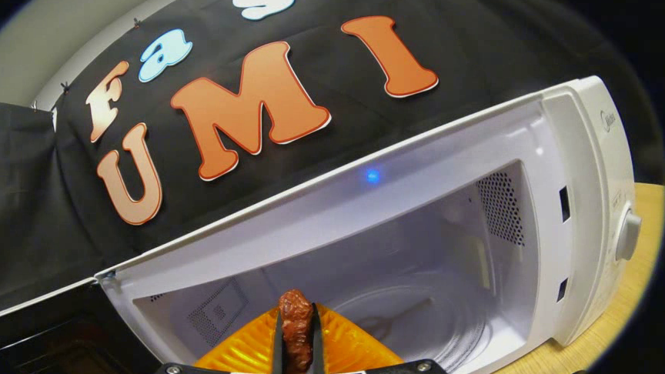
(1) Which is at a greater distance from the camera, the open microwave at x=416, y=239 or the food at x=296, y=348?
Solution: open microwave
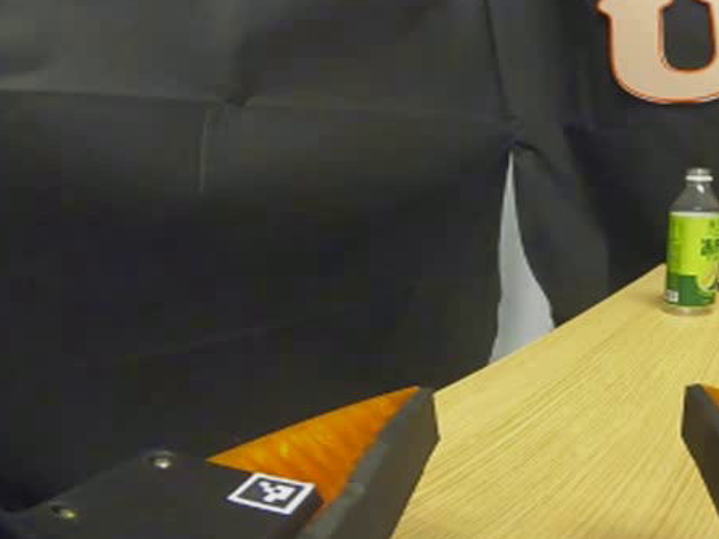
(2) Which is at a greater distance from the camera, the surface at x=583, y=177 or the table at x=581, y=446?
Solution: surface at x=583, y=177
